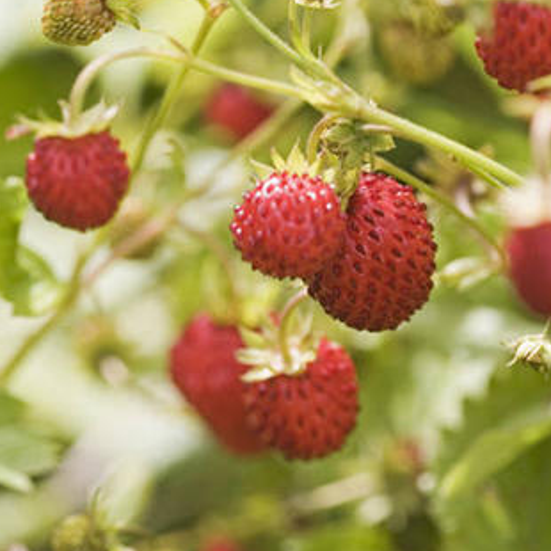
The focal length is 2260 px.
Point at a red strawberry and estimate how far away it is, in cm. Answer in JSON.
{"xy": [379, 258], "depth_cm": 21.3}
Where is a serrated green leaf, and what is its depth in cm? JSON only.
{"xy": [548, 550], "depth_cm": 26.2}
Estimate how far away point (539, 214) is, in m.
0.194
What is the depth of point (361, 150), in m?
0.216
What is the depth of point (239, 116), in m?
0.311
